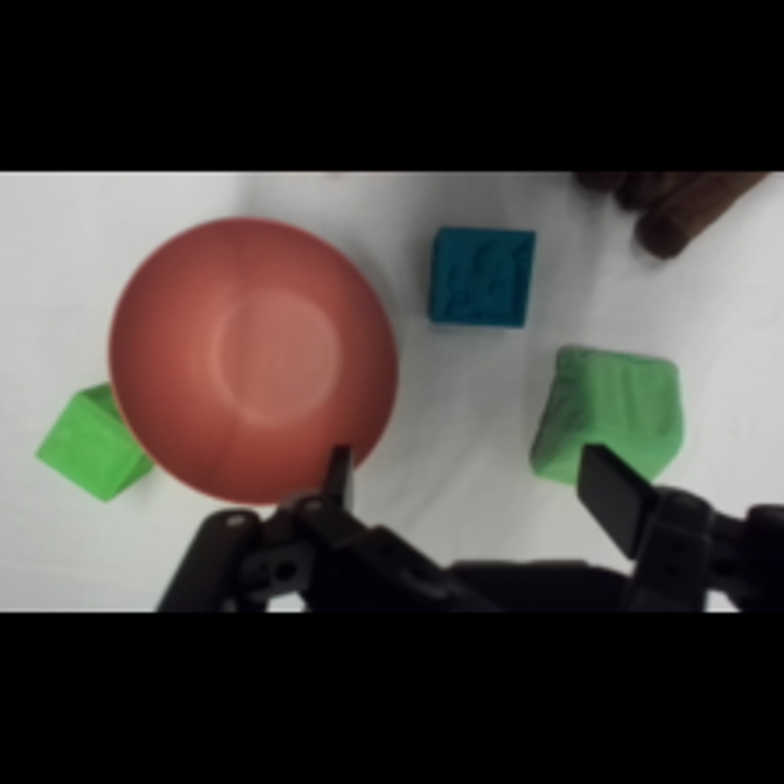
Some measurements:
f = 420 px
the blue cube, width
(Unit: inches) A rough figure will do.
2 inches.
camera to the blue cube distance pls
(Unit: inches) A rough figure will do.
10 inches.
